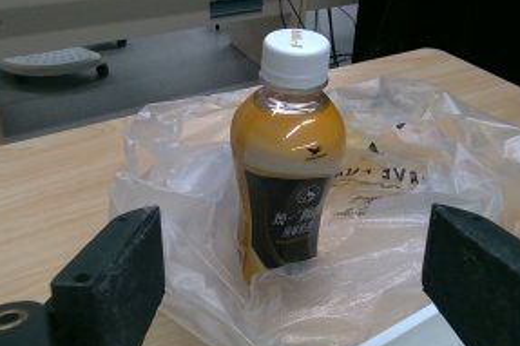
On the screen, to get to the white cap at pixel 294,48, which vertical direction does the bottle at pixel 287,129 need to take?
A. up
B. down
-> A
In terms of width, is the white cap at pixel 294,48 smaller than 6 cm?
A. Yes
B. No
-> A
